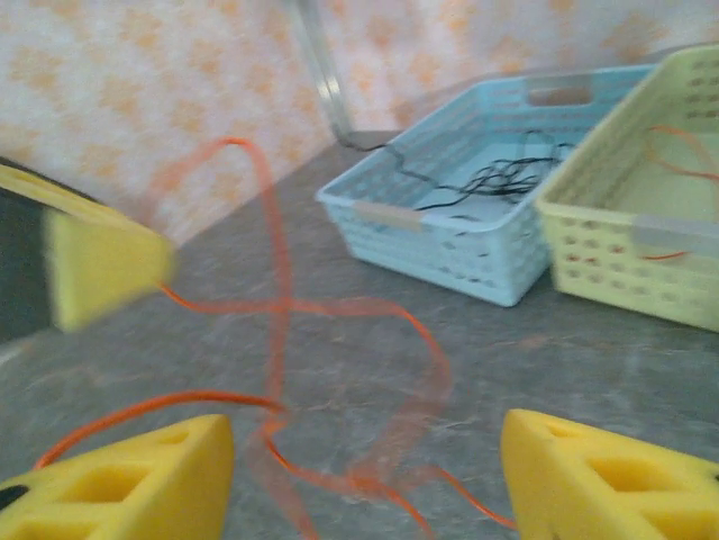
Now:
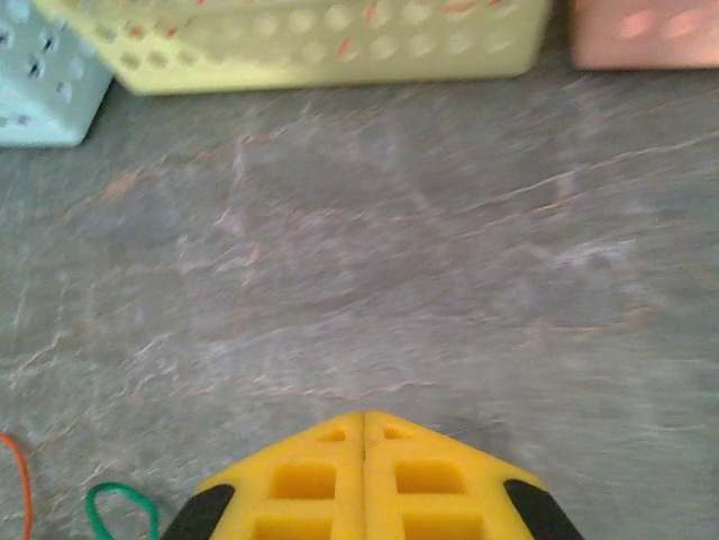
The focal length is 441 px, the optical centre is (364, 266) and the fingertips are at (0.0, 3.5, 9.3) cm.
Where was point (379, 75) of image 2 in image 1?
out of view
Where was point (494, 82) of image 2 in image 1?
out of view
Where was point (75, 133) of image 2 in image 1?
[512, 301]
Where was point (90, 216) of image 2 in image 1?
[508, 353]
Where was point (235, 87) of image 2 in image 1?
[640, 310]
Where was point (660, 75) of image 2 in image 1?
out of view
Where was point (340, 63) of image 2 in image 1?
out of view
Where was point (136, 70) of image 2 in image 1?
[572, 279]
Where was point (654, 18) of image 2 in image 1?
out of view
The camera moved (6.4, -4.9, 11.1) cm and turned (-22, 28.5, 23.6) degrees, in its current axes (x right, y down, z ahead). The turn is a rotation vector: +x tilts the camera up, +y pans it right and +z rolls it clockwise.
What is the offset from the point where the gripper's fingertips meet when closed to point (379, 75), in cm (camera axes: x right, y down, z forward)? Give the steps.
Same point in image 1: out of view, so can't triangulate
Estimated depth ≈ 18.9 cm
Right of the camera = (x - centre x) × depth / focal length = (379 - 364) × 18.9 / 441 = 0.6 cm
Down from the camera = (y - centre y) × depth / focal length = (75 - 266) × 18.9 / 441 = -8.2 cm
From the fingertips = (right, down, depth) - fingertips = (0.6, -8.2, 18.9) - (0.0, 3.5, 9.3) = (0.6, -11.7, 9.6) cm
Between the fingers? no
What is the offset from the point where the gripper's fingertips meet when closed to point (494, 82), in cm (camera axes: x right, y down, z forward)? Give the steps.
Same point in image 1: out of view, so can't triangulate
Estimated depth ≈ 18.5 cm
Right of the camera = (x - centre x) × depth / focal length = (494 - 364) × 18.5 / 441 = 5.5 cm
Down from the camera = (y - centre y) × depth / focal length = (82 - 266) × 18.5 / 441 = -7.7 cm
From the fingertips = (right, down, depth) - fingertips = (5.5, -7.7, 18.5) - (0.0, 3.5, 9.3) = (5.5, -11.2, 9.2) cm
Between the fingers? no
